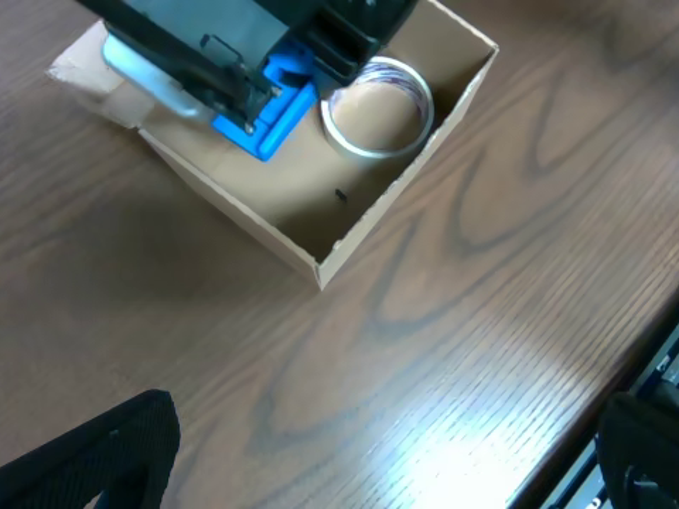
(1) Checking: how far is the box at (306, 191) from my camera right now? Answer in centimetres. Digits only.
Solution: 37.6
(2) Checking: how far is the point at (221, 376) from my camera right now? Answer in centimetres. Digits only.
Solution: 34.7
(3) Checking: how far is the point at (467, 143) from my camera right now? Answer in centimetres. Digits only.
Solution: 38.5
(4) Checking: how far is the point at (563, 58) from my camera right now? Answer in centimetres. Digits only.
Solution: 40.3
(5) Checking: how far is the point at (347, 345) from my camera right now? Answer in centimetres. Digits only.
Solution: 35.0
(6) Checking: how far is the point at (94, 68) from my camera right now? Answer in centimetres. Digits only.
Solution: 37.5
